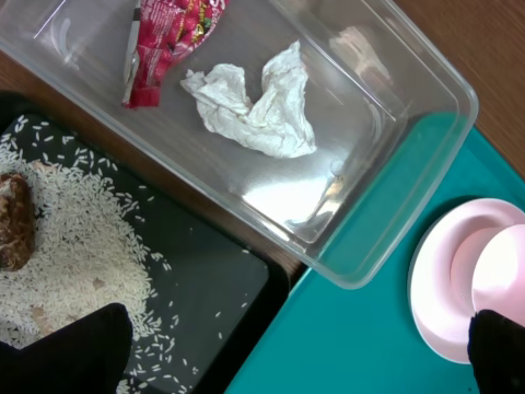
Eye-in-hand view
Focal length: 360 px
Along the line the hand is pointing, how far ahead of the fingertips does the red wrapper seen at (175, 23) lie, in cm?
The red wrapper seen at (175, 23): 23.9 cm.

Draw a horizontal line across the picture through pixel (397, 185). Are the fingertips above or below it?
The fingertips appear below pixel (397, 185) in the picture.

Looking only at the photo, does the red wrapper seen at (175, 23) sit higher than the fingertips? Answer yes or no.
Yes.

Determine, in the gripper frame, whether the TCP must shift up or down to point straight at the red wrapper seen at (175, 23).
Shift up.

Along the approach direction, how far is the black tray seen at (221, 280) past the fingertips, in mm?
I'd say 191 mm.

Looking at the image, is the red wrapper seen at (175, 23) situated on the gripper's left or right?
Hmm, left.

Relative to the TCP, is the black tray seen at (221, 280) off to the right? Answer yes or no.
No.

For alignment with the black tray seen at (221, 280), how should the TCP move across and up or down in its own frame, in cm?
It's 7.5 cm left and 14.1 cm down in the gripper's frame.

